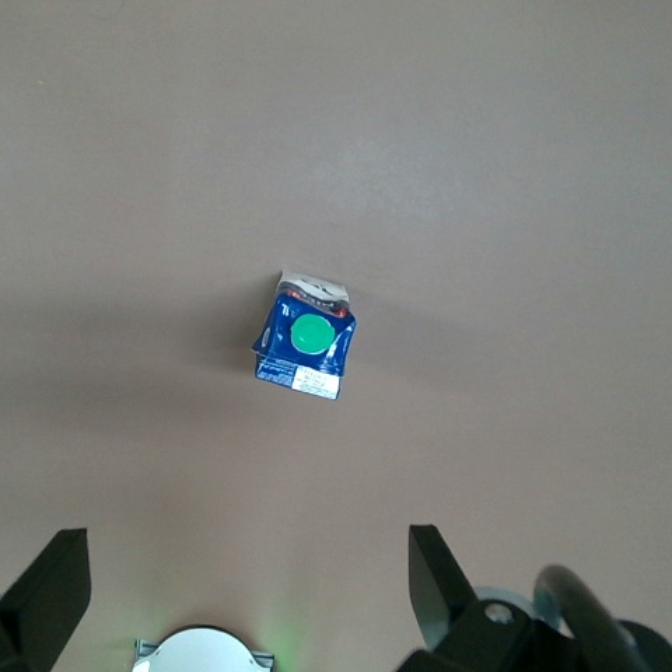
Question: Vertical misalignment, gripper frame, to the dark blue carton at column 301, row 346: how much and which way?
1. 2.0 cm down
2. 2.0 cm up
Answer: 2.

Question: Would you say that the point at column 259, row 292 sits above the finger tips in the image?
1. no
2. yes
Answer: 2.

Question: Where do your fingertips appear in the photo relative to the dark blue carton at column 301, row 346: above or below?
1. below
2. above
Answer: 1.

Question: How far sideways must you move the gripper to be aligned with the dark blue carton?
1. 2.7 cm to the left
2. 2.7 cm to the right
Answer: 2.

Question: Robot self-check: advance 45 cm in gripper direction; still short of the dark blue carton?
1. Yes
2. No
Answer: 2.

